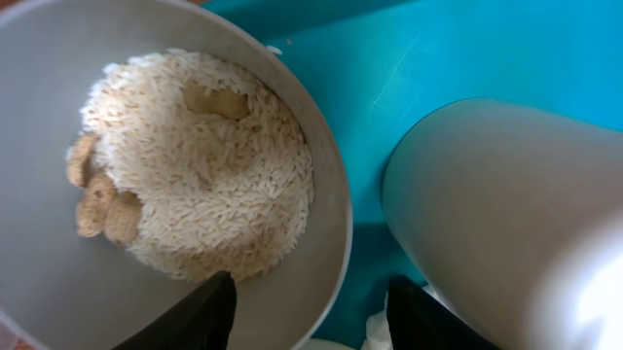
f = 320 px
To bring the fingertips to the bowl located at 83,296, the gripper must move 83 millimetres to the left, 18 millimetres down and 13 millimetres forward.
